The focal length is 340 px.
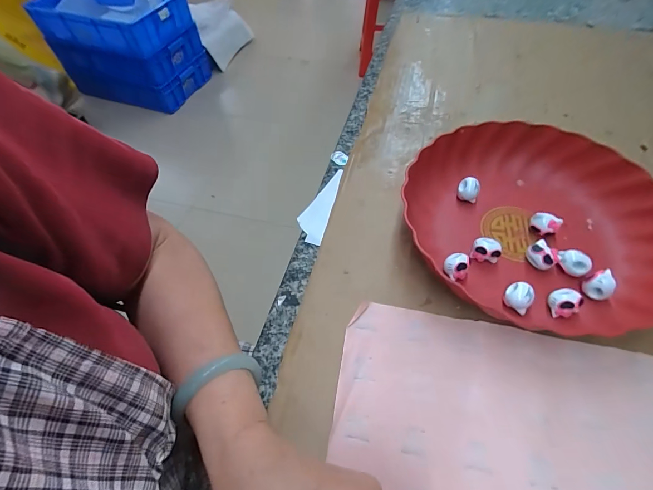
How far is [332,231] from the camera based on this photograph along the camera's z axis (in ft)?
1.215

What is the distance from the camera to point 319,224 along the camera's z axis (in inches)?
14.77

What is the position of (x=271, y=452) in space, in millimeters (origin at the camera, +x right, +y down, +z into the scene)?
(-31, 119, 195)

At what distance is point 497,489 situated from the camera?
234mm

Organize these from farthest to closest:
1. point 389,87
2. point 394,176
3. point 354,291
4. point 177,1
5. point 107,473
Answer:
point 177,1
point 389,87
point 394,176
point 354,291
point 107,473

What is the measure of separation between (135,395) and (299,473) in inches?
3.82

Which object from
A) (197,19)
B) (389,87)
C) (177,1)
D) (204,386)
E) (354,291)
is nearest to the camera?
(204,386)

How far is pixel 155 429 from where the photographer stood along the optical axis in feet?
0.611

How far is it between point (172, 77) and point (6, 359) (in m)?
1.849

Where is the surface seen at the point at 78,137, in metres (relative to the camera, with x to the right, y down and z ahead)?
(-0.159, -0.069, 0.217)

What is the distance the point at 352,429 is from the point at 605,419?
0.191 m

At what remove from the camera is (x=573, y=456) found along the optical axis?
243 mm

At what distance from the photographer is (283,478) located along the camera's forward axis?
0.180 metres

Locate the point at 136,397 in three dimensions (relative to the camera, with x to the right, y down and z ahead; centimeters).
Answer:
(-10.0, 8.1, 17.8)

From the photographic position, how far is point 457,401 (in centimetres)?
26.3

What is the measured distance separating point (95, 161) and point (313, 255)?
205 mm

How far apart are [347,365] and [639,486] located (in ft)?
0.701

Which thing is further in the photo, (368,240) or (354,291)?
(368,240)

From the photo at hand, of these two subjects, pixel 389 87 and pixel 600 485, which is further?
pixel 389 87

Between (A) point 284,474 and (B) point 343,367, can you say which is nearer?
(A) point 284,474

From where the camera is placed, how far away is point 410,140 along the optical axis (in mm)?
453

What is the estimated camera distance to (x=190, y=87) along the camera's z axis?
1.820 m

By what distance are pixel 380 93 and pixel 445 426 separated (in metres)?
0.453
